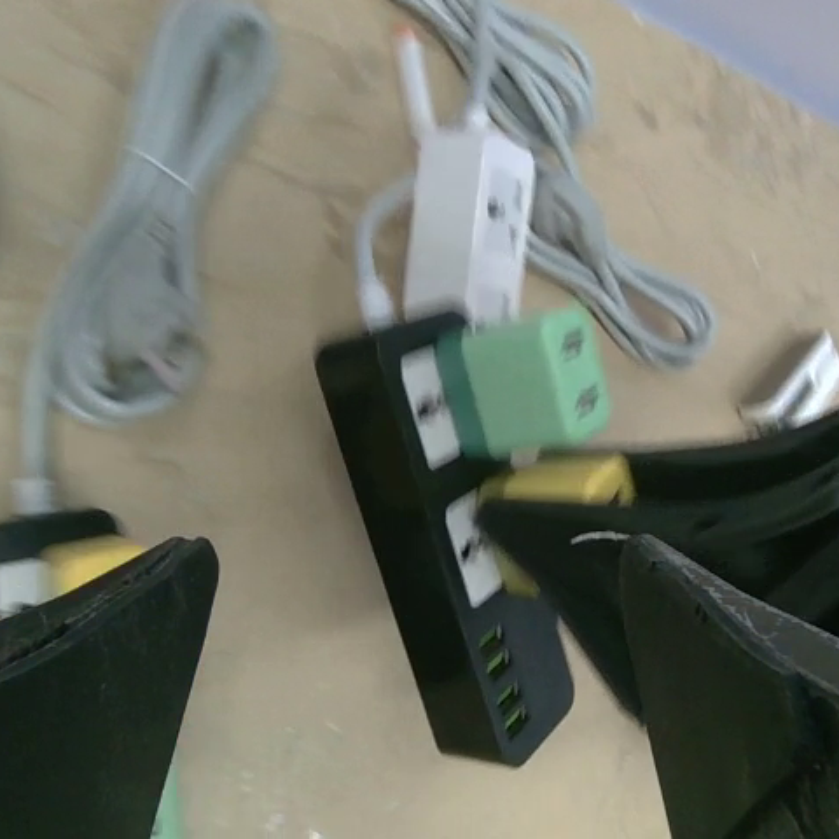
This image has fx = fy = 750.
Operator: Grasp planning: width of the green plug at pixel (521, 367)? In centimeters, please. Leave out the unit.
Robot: 4.9
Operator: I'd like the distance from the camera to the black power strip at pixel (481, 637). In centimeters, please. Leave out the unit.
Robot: 24.7
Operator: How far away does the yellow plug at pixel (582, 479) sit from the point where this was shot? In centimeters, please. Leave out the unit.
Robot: 22.7
